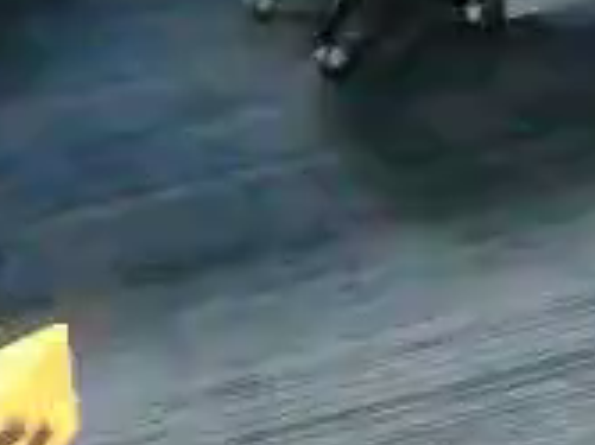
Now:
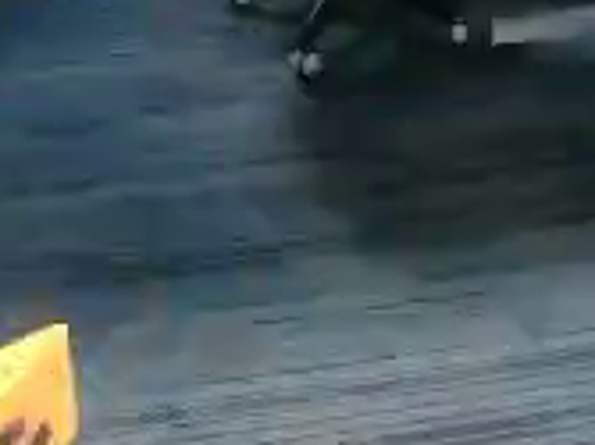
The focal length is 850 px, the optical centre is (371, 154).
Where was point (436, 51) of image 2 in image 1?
[453, 32]
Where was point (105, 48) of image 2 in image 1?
[138, 66]
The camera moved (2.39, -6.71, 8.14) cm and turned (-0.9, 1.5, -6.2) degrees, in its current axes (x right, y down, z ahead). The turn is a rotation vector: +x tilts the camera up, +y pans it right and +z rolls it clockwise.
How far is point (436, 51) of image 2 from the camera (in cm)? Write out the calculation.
In image 1: (453, 32)
Lens distortion: small
Without the rotation = (453, 32) rotated by (0.9, -1.5, 6.2) degrees = (444, 27)
Disparity in y = 27 - 51 = -24 px
Pixels from centre = 27 - 154 = -127 px
Depth = (focal length * move down - pixels from centre * move ahead) / disparity = (850 * (-6.71) - (-127) * 8.14) / (-24) = (-5703.5 - (-1033.78)) / (-24) = -4669.72 / (-24) = 194.6 cm
